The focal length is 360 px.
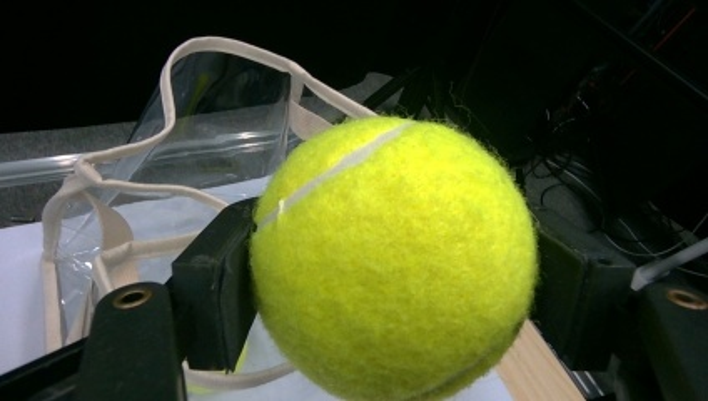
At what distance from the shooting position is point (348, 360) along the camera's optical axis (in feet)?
0.229

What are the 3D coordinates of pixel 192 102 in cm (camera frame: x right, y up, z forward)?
(-13.4, 8.1, 30.2)

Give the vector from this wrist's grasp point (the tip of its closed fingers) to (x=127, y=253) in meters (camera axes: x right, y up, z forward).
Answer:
(-0.123, -0.021, 0.070)

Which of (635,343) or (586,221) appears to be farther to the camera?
(586,221)

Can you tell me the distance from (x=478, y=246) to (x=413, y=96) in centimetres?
149.6

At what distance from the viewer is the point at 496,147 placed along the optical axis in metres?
1.592

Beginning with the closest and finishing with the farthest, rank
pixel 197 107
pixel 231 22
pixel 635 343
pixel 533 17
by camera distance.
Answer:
1. pixel 635 343
2. pixel 197 107
3. pixel 231 22
4. pixel 533 17

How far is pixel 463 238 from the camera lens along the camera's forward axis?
6.7 cm

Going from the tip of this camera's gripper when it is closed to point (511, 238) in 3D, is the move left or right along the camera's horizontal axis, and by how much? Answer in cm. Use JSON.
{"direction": "right", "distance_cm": 2.2}

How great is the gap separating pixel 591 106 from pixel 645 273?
719mm

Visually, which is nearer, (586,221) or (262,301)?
(262,301)

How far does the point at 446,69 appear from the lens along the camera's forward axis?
1384 millimetres

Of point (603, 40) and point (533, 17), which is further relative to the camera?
point (533, 17)

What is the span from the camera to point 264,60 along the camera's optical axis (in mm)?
277

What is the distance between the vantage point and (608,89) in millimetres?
1505

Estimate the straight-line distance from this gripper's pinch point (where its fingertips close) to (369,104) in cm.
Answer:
139.2

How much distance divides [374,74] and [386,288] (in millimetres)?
1663

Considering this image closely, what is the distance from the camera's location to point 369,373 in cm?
7.0

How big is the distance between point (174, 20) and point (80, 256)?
82.7cm

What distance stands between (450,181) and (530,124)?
1.573 m

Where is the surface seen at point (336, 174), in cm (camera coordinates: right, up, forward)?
(-0.3, 0.5, 7.1)

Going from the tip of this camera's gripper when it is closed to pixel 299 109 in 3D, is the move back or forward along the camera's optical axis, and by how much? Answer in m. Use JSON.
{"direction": "forward", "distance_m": 0.184}

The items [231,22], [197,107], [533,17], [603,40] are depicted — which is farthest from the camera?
[533,17]

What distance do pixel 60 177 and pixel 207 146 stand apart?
3.587 ft

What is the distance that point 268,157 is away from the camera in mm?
359

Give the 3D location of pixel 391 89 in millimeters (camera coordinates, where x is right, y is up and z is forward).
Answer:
(149, 432, 1420)

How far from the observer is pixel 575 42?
3.974ft
